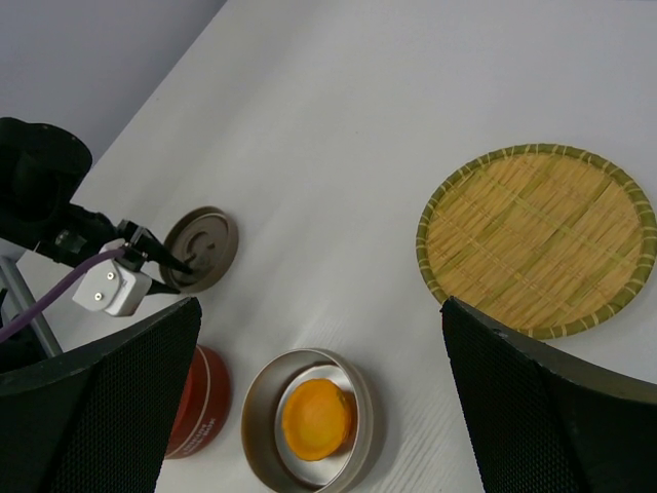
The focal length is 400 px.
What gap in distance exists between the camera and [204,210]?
54.2 centimetres

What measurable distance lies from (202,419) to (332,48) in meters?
0.516

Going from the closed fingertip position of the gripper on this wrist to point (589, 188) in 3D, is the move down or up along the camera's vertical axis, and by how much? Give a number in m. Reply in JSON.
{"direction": "up", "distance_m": 0.071}

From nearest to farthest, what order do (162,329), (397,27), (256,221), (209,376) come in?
(162,329) < (209,376) < (256,221) < (397,27)

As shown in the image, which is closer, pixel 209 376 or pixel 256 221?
pixel 209 376

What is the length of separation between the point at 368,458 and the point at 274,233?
267 millimetres

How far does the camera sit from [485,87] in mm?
435

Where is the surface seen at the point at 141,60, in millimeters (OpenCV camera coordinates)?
(-379, -384, 805)

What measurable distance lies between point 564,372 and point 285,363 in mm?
298

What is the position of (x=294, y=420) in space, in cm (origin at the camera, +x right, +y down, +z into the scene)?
(-2.9, 14.5, 34.0)

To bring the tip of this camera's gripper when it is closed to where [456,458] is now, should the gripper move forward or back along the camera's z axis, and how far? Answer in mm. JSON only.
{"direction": "forward", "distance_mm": 153}

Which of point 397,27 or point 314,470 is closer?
point 314,470

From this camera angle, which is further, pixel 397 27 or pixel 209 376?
pixel 397 27

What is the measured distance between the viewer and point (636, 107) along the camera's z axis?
0.353 m

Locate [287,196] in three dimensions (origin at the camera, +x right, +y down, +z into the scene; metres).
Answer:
(-0.050, -0.066, 0.498)

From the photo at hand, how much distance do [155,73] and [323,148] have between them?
540 millimetres

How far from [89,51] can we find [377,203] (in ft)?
2.181

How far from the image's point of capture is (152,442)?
4.31 inches

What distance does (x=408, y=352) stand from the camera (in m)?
0.352

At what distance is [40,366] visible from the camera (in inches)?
3.34

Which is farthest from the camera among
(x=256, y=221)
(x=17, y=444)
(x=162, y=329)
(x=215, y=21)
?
(x=215, y=21)

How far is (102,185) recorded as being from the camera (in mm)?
719

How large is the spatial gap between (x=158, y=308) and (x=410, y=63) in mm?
448

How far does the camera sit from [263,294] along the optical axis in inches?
17.73

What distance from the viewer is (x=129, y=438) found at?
3.80 inches

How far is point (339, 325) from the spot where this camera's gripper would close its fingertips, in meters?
0.250

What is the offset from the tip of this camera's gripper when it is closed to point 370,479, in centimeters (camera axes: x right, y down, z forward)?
(3.7, 16.5, 17.3)
